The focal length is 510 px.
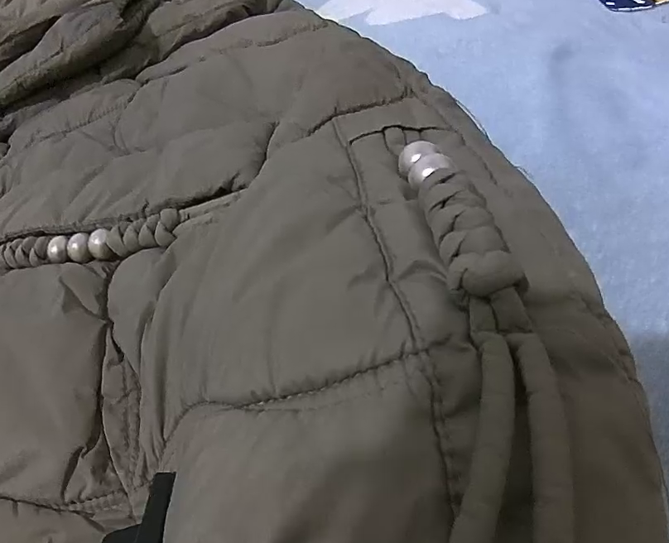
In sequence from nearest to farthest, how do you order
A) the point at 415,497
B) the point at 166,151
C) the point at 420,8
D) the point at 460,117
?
the point at 415,497, the point at 460,117, the point at 166,151, the point at 420,8

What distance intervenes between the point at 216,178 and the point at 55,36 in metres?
0.204

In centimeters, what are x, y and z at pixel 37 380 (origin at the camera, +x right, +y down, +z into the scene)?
(-8.6, 3.0, 12.8)

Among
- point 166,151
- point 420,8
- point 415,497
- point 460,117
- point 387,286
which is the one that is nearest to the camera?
point 415,497

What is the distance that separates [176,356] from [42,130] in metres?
0.203

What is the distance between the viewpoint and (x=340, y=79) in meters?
0.182

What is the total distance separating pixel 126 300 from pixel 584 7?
1.178 feet

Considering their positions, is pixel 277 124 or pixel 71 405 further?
pixel 277 124

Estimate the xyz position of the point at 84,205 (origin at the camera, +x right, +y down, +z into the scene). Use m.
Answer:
(-0.092, -0.028, 0.175)

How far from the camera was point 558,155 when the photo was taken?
0.193 m

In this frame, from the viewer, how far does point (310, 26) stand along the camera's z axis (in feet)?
0.768

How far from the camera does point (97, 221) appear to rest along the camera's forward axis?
16.8 centimetres

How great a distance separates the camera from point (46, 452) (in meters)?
0.114

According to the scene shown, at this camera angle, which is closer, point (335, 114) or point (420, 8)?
point (335, 114)

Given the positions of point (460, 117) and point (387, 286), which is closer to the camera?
point (387, 286)

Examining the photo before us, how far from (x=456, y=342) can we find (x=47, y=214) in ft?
0.534

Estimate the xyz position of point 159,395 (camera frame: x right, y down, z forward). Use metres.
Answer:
(-0.043, 0.031, 0.119)

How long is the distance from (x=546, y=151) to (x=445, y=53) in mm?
101

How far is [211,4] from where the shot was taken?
299 mm

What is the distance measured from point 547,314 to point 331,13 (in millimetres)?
308

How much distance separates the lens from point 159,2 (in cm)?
32.9

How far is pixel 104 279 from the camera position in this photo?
155 millimetres

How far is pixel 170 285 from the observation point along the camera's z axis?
0.138 m
